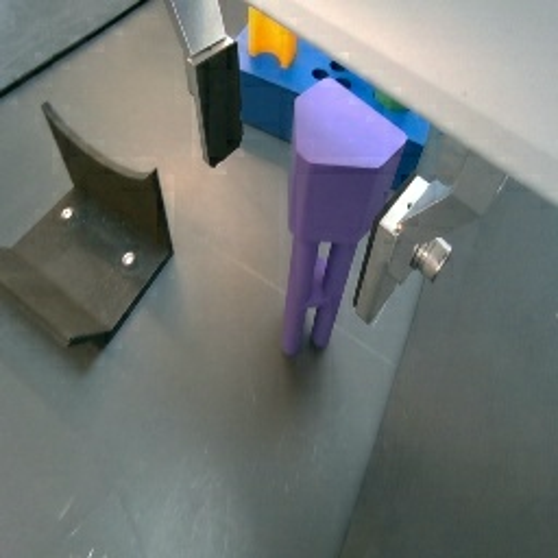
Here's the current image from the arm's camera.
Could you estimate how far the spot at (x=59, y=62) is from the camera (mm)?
About 444 mm.
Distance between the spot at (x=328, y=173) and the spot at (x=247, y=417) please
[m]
Estimated: 0.155 m.
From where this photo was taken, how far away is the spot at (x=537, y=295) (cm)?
Somewhere near 22.3 cm.
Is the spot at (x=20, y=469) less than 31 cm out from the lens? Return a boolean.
true
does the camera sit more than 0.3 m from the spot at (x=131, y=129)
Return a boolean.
true
